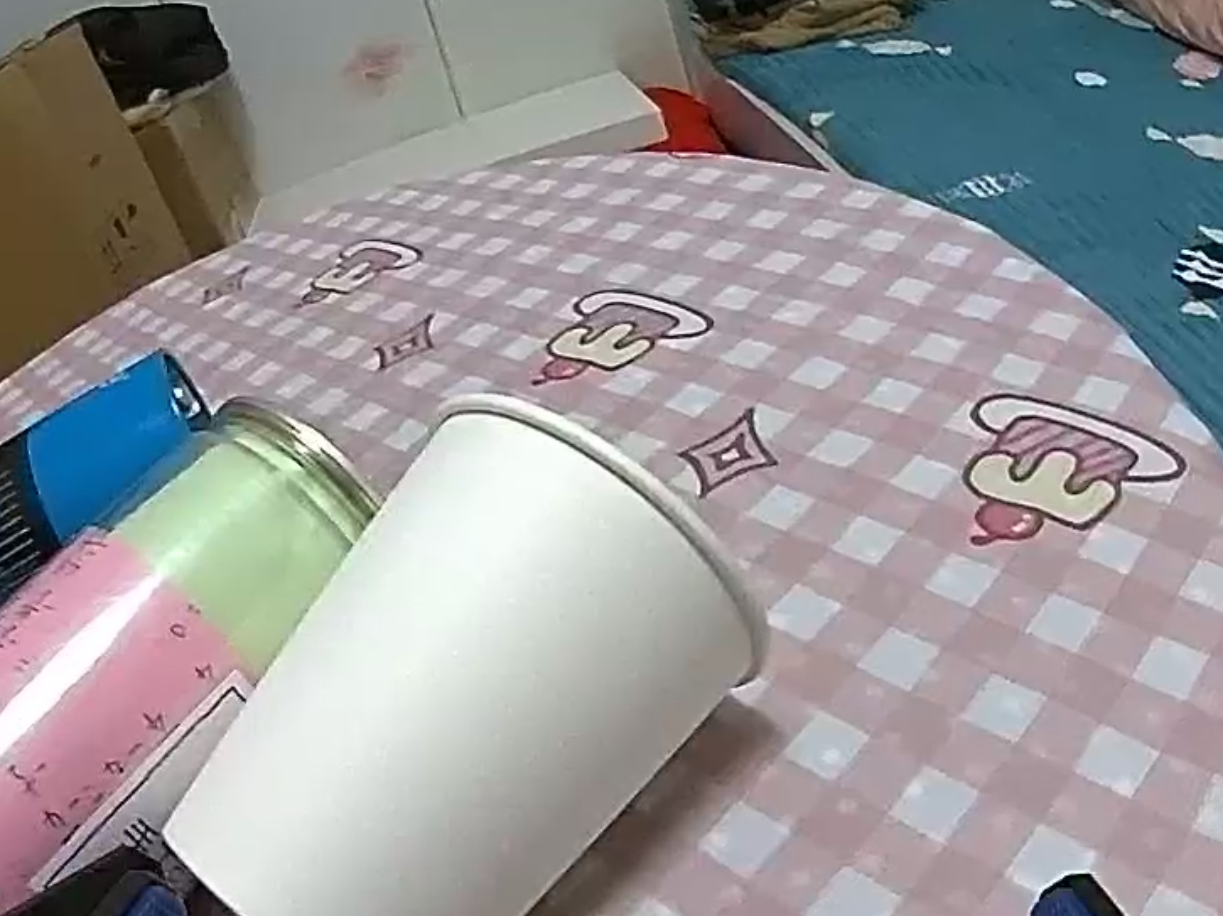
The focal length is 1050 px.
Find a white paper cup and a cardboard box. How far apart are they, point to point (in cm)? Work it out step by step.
White paper cup: at (530, 626), depth ≈ 15.5 cm
Cardboard box: at (5, 215), depth ≈ 87.2 cm
Gap across the image ≈ 69.8 cm
Depth gap = 87.2 - 15.5 = 71.7 cm
Straight-line distance = √(gap across the image² + depth gap²) = √(69.8² + 71.7²) = 100.1 cm
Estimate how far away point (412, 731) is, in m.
0.151
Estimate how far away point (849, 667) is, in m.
0.202
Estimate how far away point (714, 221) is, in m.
0.355
